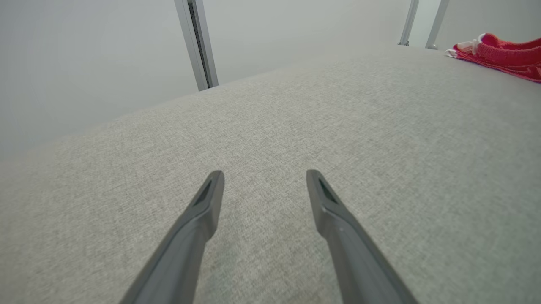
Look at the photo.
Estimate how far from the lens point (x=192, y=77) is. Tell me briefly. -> Along the camera's viewing axis, point (x=192, y=77) is 22 inches out.
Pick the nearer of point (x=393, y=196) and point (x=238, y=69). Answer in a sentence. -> Looking at point (x=393, y=196) and point (x=238, y=69), the camera sits closer to point (x=393, y=196).
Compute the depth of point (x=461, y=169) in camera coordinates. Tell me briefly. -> The camera depth at point (x=461, y=169) is 6 inches.
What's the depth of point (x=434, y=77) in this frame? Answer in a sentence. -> Relative to the camera, point (x=434, y=77) sits at a depth of 11 inches.
